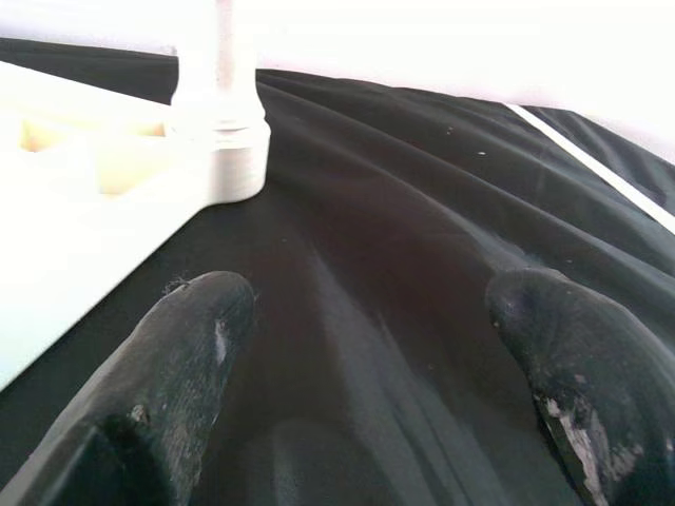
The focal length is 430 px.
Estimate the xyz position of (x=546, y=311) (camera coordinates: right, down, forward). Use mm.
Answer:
(39, 12, 79)

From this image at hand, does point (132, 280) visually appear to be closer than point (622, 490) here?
No

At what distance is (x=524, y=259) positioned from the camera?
9.25 inches

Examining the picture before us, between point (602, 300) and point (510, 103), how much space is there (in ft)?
1.553

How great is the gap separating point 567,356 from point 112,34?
0.414 meters

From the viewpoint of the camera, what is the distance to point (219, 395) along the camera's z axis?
8.0 cm

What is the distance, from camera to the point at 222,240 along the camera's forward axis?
0.683 ft

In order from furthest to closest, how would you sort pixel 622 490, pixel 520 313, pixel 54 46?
pixel 54 46 → pixel 520 313 → pixel 622 490

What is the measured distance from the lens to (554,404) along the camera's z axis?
0.239 ft

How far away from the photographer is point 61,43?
1.160 ft

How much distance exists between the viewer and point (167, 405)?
0.202 ft

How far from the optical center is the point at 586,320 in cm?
7.2

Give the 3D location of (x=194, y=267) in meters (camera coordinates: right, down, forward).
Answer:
(-0.064, 0.009, 0.190)

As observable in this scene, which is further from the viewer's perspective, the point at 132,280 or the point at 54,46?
the point at 54,46

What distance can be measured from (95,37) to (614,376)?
16.85 inches

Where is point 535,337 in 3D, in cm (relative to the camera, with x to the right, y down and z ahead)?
(3.7, 1.7, 8.0)

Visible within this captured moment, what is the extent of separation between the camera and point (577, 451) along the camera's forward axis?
67 millimetres

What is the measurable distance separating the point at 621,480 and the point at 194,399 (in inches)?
2.53

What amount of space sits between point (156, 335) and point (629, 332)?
0.247 ft

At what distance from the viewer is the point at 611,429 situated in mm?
63

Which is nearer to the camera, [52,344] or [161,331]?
[161,331]

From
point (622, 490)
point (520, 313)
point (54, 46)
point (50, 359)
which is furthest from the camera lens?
point (54, 46)

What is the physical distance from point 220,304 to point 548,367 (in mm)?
61
